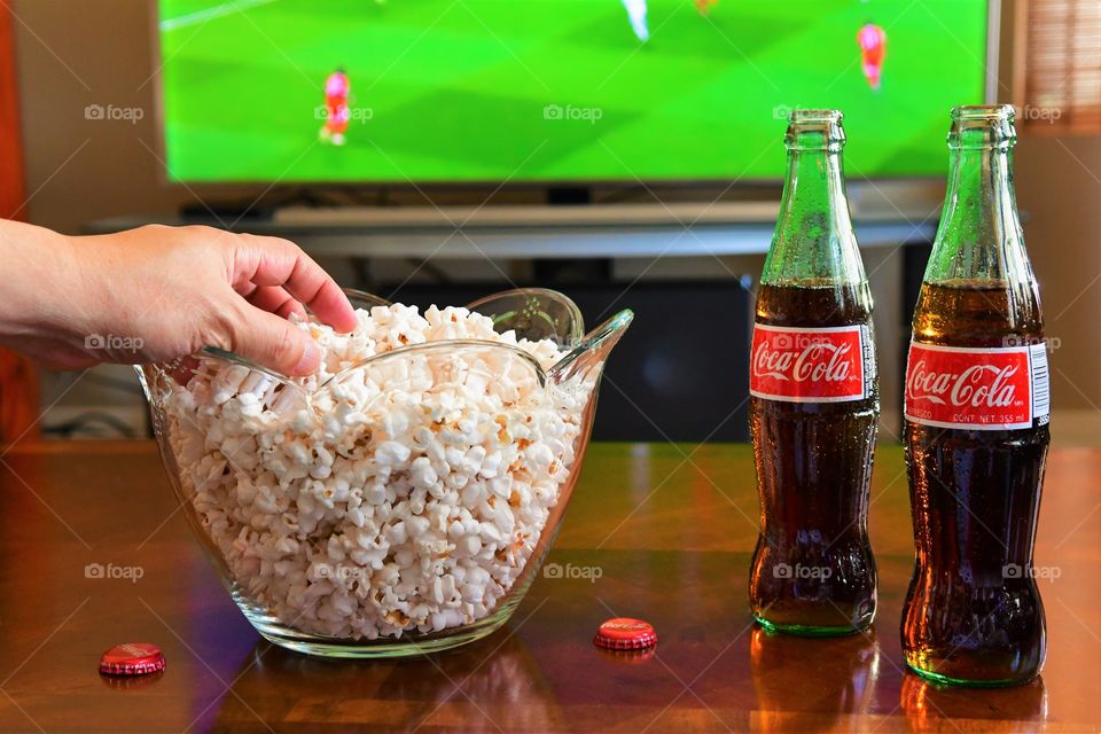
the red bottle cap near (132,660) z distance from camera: 82.4 centimetres
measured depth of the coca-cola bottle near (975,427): 80.3 centimetres
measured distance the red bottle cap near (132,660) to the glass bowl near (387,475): 14.4 centimetres
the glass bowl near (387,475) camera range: 80.7 centimetres
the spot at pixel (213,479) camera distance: 84.2 centimetres
